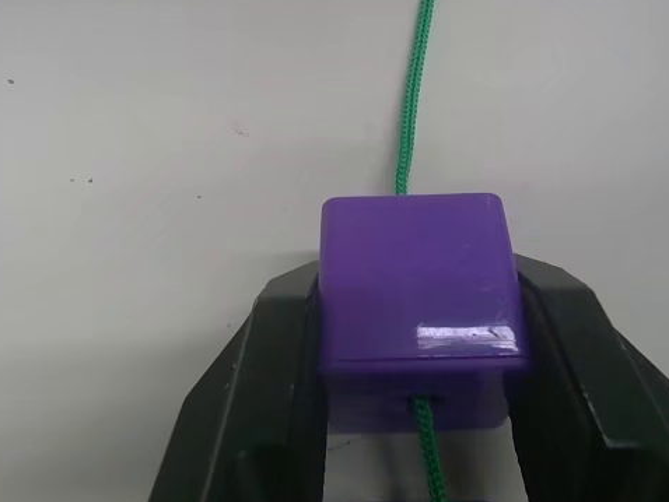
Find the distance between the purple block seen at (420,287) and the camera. Its depth is about 3.0 inches.
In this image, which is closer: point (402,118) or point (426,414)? Point (426,414), by the look of it.
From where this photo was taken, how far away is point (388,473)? Its depth is about 3.7 inches.
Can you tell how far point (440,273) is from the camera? 3.1 inches.
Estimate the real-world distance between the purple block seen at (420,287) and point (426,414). My estimate is 0.9 inches.
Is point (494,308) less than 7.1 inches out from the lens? Yes
